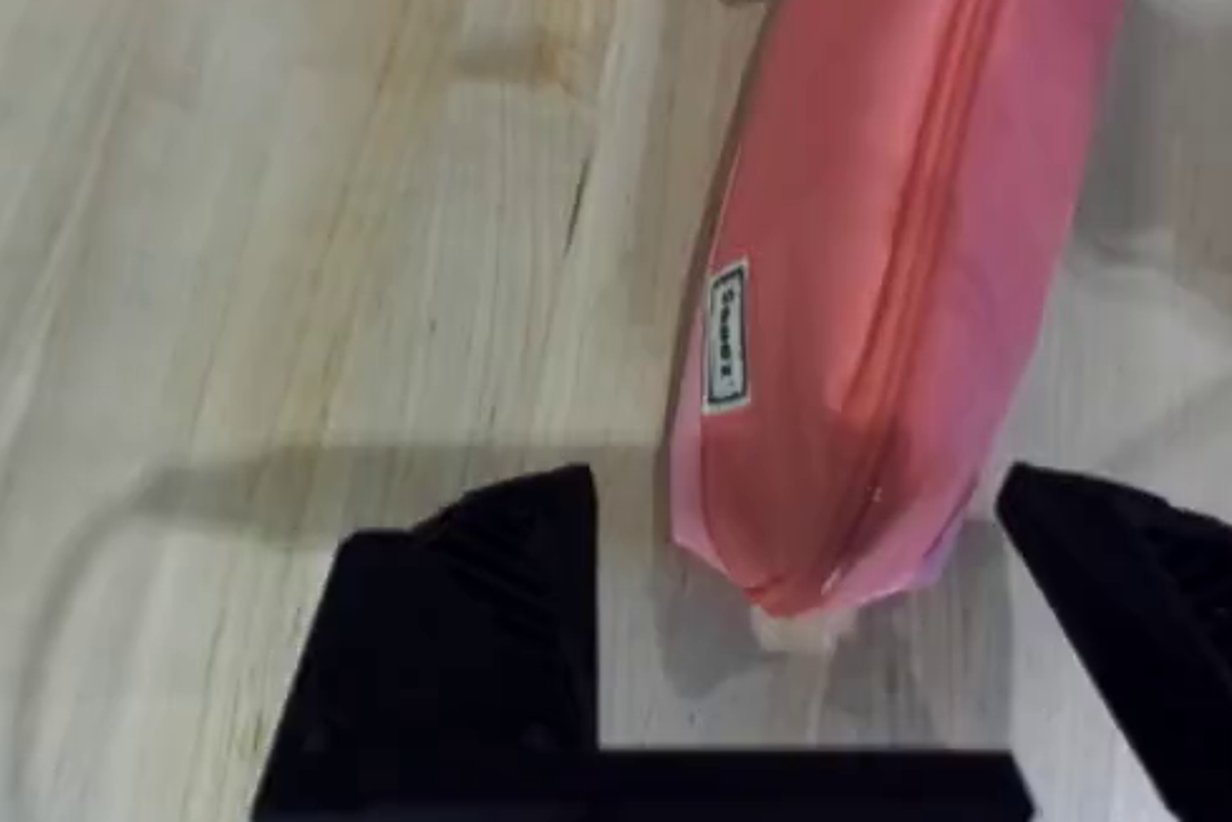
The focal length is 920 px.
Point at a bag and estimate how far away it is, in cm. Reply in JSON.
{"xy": [900, 263], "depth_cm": 18.7}
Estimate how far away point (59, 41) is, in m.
0.273
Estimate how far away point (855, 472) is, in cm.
18.2
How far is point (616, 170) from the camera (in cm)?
28.0
